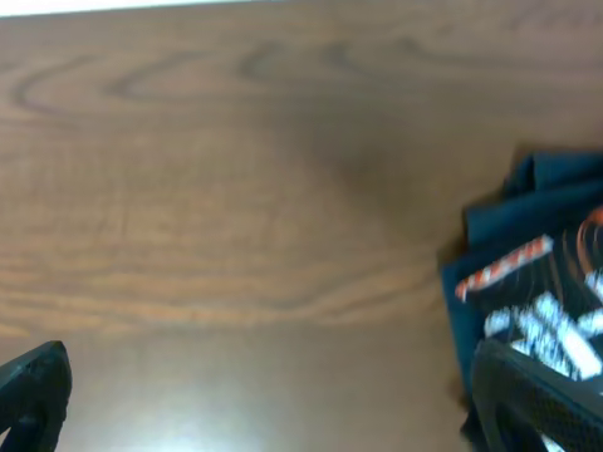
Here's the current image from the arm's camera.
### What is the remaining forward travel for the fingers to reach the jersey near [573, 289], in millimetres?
About 148 millimetres.

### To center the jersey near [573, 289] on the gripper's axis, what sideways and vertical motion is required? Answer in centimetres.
The gripper should go 19.5 centimetres right and 7.5 centimetres down.

